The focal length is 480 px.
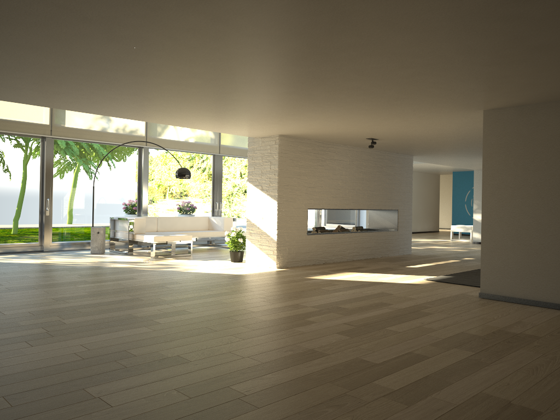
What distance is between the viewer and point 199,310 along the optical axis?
4.19 m

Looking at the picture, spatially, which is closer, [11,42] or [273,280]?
[11,42]

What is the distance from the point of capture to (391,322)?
390cm

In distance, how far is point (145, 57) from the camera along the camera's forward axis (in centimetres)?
343

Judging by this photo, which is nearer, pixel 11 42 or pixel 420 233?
pixel 11 42

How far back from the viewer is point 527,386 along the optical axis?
8.31ft

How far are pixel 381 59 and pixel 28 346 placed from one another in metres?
3.01

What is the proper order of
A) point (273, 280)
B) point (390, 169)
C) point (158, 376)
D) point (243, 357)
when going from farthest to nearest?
1. point (390, 169)
2. point (273, 280)
3. point (243, 357)
4. point (158, 376)

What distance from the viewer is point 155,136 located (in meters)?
10.1

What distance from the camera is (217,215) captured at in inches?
446

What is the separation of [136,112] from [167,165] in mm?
4970

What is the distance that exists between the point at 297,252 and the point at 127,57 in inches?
177

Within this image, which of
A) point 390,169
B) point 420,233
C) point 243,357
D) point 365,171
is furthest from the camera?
point 420,233

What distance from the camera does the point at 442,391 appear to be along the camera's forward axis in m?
2.45

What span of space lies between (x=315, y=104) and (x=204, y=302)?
88.0 inches

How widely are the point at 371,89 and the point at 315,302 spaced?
2.04 m

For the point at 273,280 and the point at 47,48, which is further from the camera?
the point at 273,280

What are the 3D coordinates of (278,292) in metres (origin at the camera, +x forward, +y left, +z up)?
(5.12, 0.01, -0.94)

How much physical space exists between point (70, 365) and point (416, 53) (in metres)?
2.88

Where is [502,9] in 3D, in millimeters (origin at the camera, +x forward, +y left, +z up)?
(2494, -1143, 999)

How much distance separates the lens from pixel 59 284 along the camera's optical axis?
5417 millimetres

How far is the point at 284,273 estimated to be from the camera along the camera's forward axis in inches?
260

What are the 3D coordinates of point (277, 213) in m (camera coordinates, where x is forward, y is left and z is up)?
(7.05, 0.04, -0.14)
